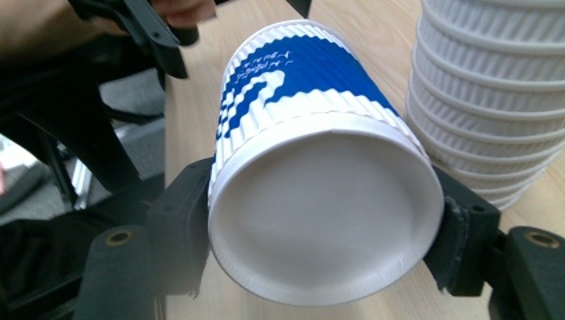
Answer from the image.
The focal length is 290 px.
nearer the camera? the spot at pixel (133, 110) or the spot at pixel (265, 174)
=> The spot at pixel (265, 174).
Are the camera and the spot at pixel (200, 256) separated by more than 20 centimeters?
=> No.
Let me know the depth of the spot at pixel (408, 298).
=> Roughly 16.3 centimeters.
